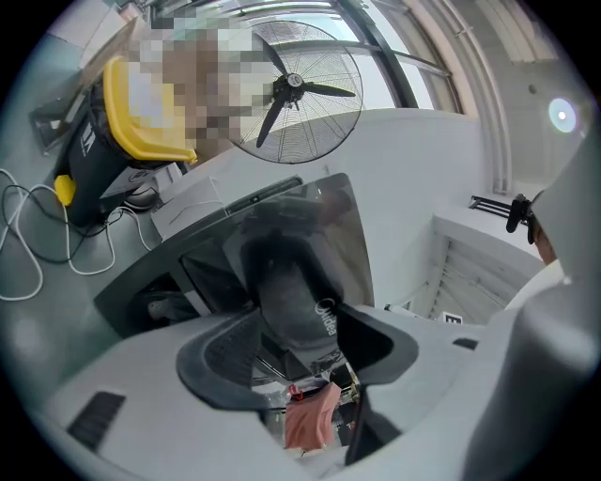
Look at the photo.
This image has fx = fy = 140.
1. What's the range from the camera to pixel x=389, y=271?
1.437 m
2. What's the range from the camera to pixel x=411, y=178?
1.088 m
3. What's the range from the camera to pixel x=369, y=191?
1.055 m
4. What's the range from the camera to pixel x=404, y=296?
1.724 m
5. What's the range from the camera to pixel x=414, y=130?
0.920 m
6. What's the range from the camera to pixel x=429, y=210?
1.272 m
